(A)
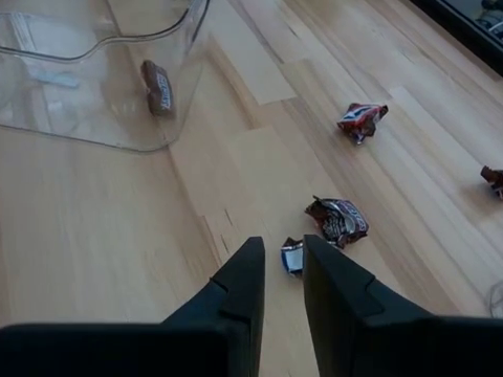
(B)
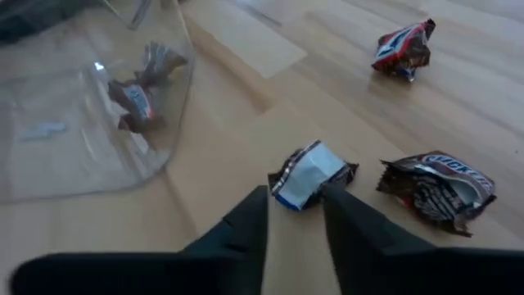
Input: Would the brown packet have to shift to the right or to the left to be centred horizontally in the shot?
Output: left
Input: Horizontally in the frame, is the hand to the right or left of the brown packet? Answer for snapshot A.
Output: left
